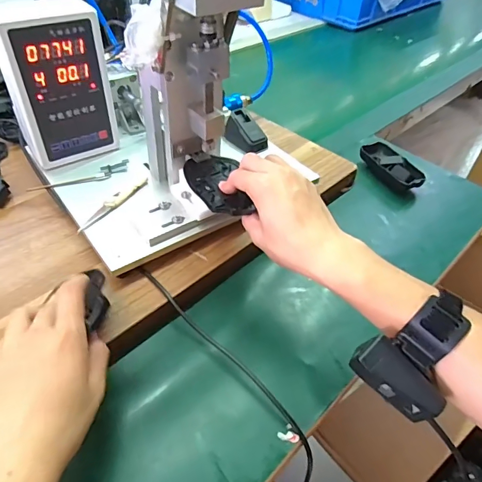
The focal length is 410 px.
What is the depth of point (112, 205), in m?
0.488
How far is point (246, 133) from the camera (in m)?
0.578
